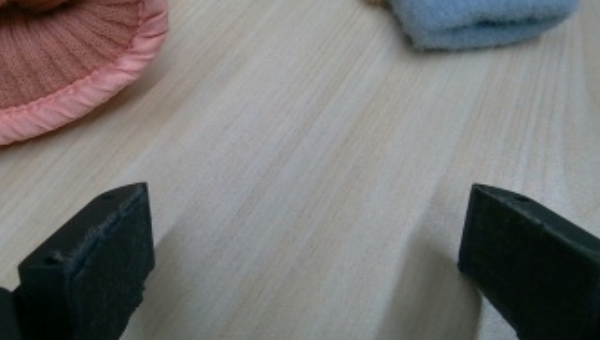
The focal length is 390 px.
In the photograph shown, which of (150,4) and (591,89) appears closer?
(150,4)

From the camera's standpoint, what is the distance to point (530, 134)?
5.09 inches

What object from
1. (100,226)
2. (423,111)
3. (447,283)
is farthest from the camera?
(423,111)

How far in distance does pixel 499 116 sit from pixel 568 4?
44 millimetres

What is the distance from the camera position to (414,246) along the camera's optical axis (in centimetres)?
10.7

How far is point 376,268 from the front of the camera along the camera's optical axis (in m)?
0.104

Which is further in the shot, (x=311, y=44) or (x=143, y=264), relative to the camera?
(x=311, y=44)

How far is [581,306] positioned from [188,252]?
8.3cm

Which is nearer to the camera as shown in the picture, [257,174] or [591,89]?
[257,174]

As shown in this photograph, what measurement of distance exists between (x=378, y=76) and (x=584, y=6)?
94mm

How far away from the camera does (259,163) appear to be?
0.117 m

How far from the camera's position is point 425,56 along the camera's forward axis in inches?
5.64

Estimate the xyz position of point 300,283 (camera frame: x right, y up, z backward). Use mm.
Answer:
(0, -29, -100)

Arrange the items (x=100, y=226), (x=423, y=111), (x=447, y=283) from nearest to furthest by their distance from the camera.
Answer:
(x=100, y=226)
(x=447, y=283)
(x=423, y=111)

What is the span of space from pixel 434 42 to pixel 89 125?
0.117 meters

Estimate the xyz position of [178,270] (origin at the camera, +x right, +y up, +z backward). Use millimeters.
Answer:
(-32, -26, -99)

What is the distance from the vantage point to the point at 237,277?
9.9 cm

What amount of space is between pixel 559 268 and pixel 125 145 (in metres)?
0.111

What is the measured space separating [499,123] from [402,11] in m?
0.051

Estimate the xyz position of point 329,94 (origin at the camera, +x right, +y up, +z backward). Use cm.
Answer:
(1.0, 2.5, -13.2)

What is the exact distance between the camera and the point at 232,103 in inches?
5.02

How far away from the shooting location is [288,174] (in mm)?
116

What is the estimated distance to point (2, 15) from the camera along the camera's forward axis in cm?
10.1
